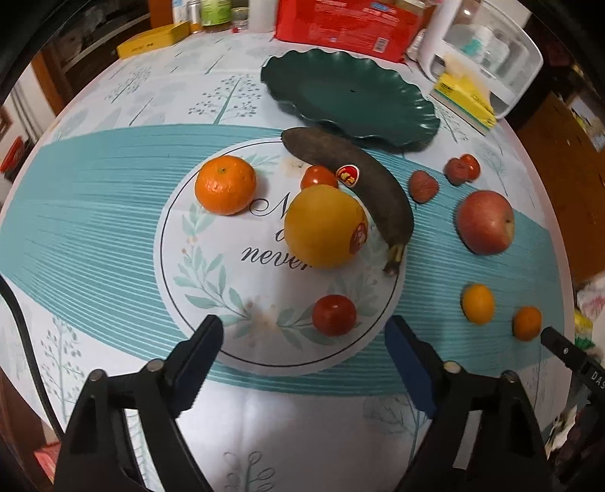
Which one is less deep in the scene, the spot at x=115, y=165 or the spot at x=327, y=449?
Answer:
spot at x=327, y=449
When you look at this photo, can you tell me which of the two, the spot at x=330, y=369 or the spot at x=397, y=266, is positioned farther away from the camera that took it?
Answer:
spot at x=397, y=266
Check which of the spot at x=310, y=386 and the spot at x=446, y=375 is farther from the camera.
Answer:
spot at x=310, y=386
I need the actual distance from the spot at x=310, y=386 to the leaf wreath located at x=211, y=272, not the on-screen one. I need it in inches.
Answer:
4.1
